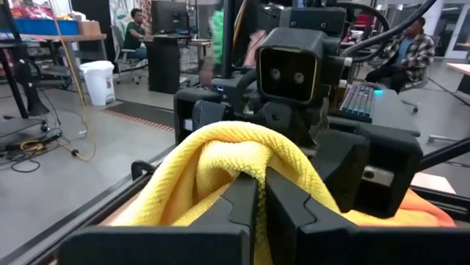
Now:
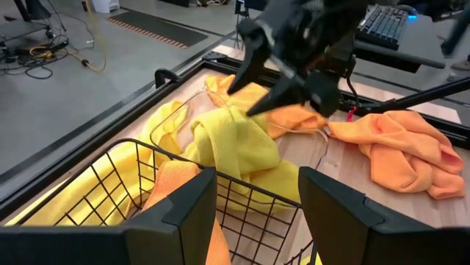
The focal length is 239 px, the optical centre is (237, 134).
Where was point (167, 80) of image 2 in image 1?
[144, 172]
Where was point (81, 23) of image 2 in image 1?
[77, 116]
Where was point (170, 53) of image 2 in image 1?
[160, 137]
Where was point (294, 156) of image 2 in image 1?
hidden
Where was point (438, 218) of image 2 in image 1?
out of view
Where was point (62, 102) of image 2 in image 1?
[43, 196]
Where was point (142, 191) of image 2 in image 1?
out of view
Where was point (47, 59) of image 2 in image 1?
[37, 152]
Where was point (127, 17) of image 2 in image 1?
[121, 107]
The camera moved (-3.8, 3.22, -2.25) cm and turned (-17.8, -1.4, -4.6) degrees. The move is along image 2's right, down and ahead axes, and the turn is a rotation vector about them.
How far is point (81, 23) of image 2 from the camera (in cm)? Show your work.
In image 1: (77, 116)
Lens distortion: small
Corrected for the turn = (77, 116) rotated by (17.8, 1.4, 4.6) degrees = (77, 24)
Disparity in x = 77 − 81 = -4 px, too small to triangulate
Depth by eye ≈ 314.1 cm
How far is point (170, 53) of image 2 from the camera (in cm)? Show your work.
In image 1: (160, 137)
Lens distortion: small
Corrected for the turn = (160, 137) rotated by (17.8, 1.4, 4.6) degrees = (166, 55)
Disparity in x = 166 − 170 = -4 px, too small to triangulate
Depth by eye ≈ 272.6 cm
